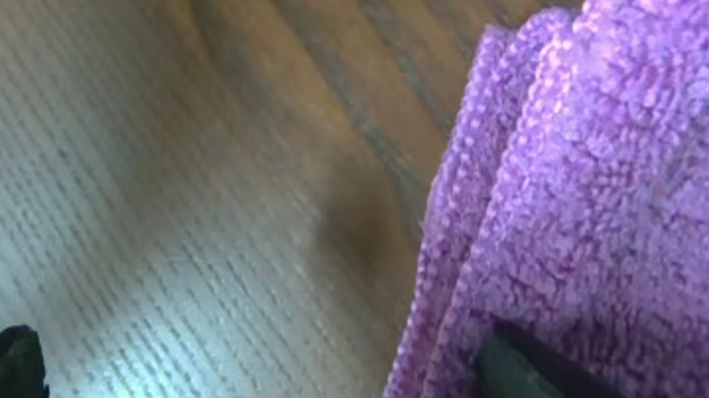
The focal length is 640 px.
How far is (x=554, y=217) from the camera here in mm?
110

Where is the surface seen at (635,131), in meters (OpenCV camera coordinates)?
(0.044, -0.011, 0.109)

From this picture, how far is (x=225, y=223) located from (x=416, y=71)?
0.06 metres

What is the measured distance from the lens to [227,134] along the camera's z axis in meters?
0.15

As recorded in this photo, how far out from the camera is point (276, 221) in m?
0.15

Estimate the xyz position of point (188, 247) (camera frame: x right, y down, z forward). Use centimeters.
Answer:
(-4.0, 1.2, 15.2)

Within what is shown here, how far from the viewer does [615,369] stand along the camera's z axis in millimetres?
115

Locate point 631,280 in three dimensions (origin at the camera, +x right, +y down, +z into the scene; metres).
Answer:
(0.044, 0.013, 0.114)

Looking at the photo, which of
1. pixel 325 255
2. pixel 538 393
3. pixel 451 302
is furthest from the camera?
pixel 325 255

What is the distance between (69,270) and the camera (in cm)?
15.4

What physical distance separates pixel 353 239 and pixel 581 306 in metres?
0.05

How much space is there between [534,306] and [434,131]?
4.9cm

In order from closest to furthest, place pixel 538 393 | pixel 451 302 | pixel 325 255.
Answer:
1. pixel 538 393
2. pixel 451 302
3. pixel 325 255

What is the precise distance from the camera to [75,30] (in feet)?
0.51

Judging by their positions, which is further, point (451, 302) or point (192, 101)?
point (192, 101)

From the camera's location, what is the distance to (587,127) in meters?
0.11

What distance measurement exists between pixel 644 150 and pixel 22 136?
0.14 metres

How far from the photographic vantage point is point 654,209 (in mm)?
113

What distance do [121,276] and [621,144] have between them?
112 millimetres

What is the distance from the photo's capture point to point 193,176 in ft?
0.50

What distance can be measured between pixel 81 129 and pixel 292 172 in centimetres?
5.6

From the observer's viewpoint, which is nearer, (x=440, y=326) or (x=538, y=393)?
(x=538, y=393)

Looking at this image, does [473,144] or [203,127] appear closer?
[473,144]
